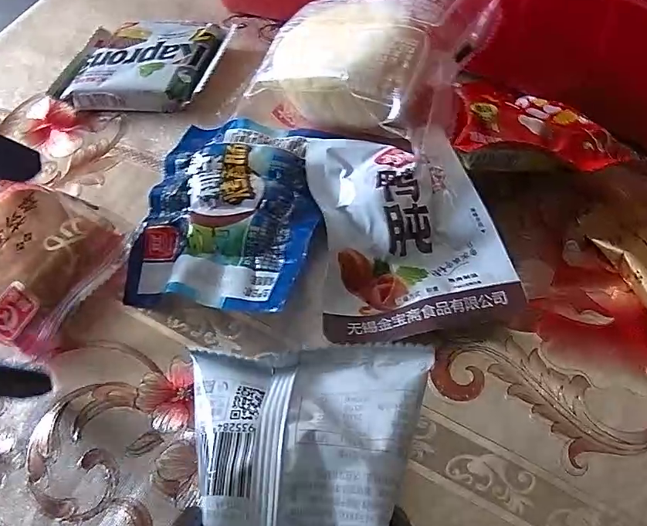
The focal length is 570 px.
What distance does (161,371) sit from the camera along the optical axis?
186mm

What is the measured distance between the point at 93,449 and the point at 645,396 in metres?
0.19

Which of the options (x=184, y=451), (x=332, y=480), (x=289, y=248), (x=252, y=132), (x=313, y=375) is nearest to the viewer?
(x=332, y=480)

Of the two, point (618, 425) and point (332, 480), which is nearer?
point (332, 480)

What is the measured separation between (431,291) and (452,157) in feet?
0.17

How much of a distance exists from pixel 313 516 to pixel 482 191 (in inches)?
5.73

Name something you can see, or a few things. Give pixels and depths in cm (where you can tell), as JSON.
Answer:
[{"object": "silver snack packet", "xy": [303, 472], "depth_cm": 12.8}, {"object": "clear bag", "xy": [363, 62]}, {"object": "table", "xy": [633, 472], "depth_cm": 15.5}]

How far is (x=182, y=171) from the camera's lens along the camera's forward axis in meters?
0.22

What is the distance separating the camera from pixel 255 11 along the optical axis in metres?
0.30

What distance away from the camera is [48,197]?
204mm

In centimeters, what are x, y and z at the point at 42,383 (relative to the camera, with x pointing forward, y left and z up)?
(17.4, 9.4, -3.7)

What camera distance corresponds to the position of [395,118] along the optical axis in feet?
0.65

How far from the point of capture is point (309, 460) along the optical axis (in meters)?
0.13

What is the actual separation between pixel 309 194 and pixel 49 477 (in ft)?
0.44

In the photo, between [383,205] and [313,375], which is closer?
[313,375]

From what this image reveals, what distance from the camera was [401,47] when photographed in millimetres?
197

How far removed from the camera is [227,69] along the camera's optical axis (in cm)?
27.7

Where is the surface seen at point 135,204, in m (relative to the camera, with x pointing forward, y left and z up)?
(0.228, 0.076, 0.026)
